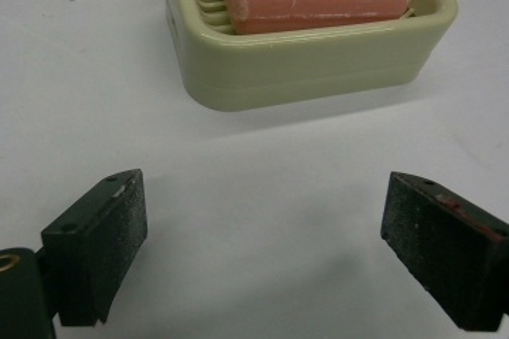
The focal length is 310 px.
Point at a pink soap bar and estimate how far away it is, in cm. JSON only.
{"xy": [257, 16], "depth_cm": 11.9}
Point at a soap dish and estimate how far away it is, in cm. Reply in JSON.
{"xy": [251, 71], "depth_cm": 12.0}
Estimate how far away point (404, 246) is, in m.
0.085
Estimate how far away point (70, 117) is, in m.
0.128
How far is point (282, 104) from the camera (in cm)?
14.1
